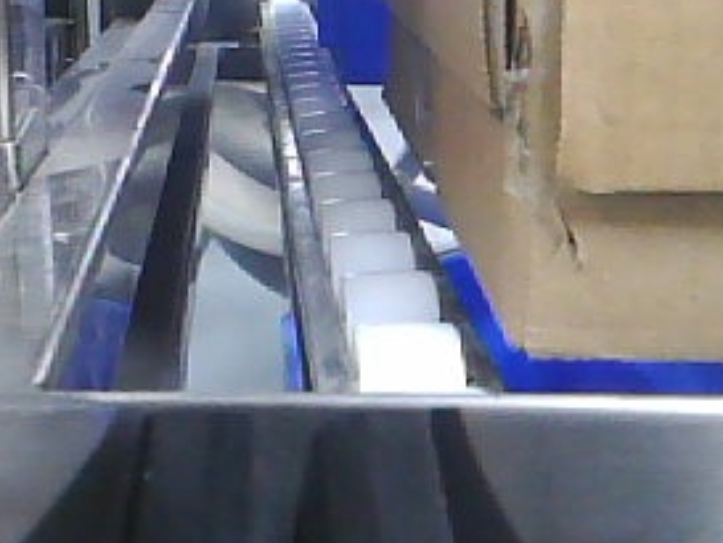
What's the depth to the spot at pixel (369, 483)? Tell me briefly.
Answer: Looks like 9.3 centimeters.
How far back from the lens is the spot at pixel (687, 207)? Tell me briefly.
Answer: Roughly 25.7 centimeters.
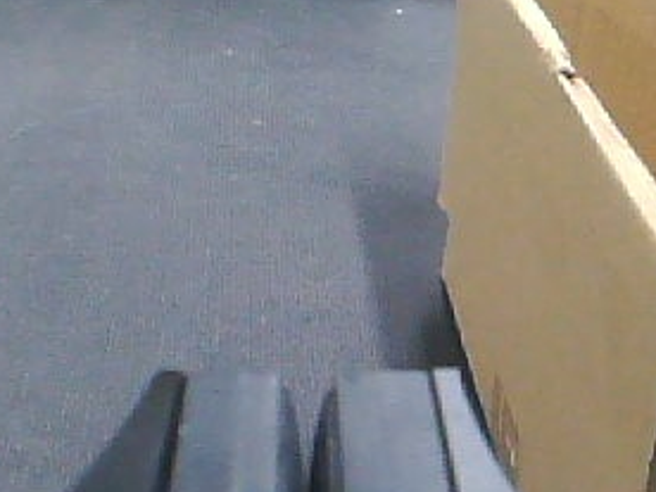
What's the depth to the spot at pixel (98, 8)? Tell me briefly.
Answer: Looks like 88.7 centimeters.
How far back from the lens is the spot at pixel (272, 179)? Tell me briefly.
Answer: Roughly 68.6 centimeters.
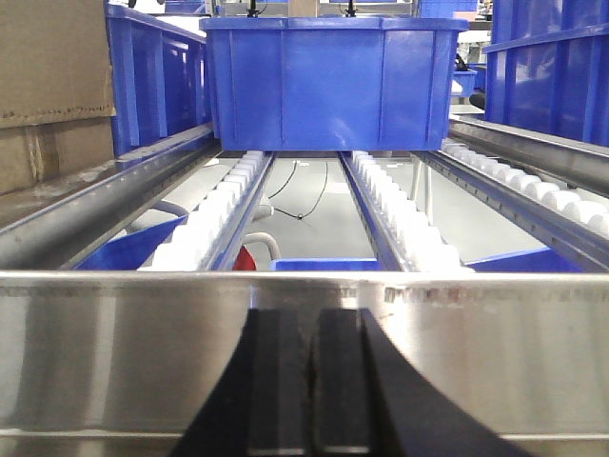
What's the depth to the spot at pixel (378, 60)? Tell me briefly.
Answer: Looks like 63.2 centimeters.
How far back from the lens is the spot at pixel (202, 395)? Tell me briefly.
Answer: Roughly 18.6 centimeters.
